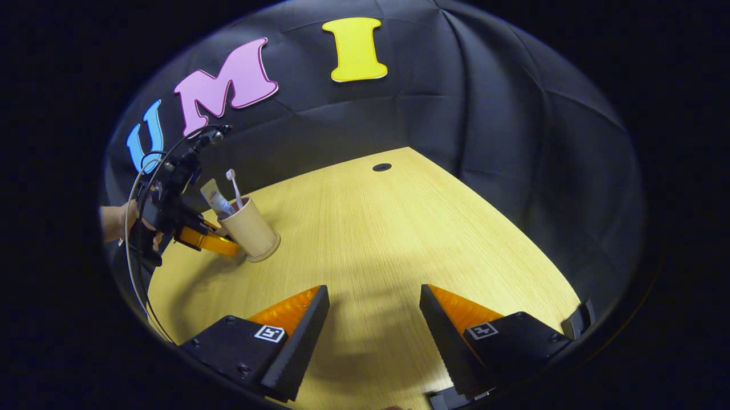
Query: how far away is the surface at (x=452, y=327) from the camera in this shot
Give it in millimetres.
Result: 76 mm
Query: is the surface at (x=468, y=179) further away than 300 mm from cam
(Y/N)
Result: Y
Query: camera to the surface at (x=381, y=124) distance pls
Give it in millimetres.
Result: 521 mm
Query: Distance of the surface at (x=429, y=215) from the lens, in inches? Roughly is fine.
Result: 12 in
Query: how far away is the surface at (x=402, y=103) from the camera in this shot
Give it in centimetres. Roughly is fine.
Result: 47 cm
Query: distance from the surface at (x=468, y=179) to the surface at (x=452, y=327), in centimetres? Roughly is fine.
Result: 61 cm
